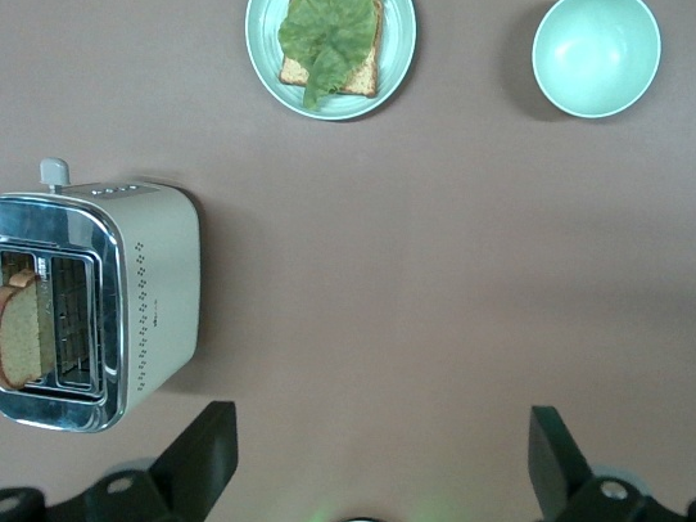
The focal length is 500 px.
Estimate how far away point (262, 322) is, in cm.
67.5
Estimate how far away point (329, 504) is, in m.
0.725
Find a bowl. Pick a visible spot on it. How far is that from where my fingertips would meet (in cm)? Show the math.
Where the fingertips would meet: at (383, 433), depth ≈ 16.4 cm
Bowl: at (597, 43), depth ≈ 56.4 cm
Ahead = object depth - fingertip depth = 56.4 - 16.4 = 40.0 cm
Right of the fingertips ≈ 21.9 cm
Down from the fingertips ≈ -29.2 cm
Distance = √(ahead² + right² + down²) = √(40.0² + 21.9² + (-29.2)²) = 54.2 cm
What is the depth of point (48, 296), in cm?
49.4
